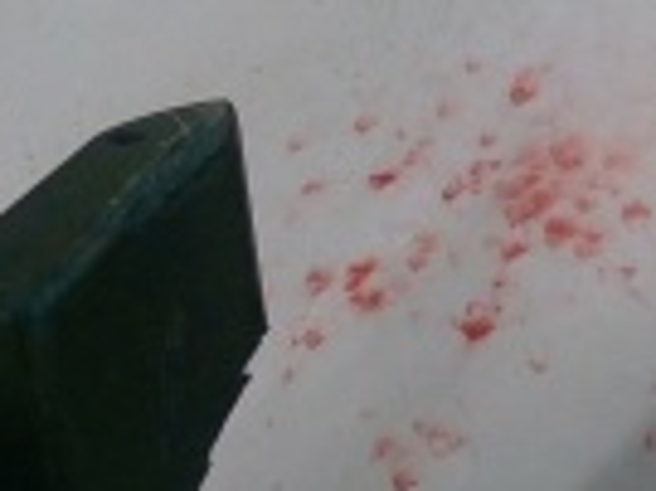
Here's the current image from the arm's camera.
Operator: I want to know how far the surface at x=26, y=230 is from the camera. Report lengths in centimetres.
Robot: Approximately 8.7 cm.
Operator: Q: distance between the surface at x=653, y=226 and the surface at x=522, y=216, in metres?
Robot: It's about 0.019 m.
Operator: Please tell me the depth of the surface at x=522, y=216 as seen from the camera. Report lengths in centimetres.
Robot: Looks like 14.1 cm.
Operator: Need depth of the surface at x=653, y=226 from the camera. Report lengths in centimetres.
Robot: It's 12.9 cm away.
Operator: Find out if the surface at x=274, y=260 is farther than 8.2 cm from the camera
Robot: yes
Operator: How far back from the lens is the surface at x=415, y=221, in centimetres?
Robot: 15.1 cm or so.
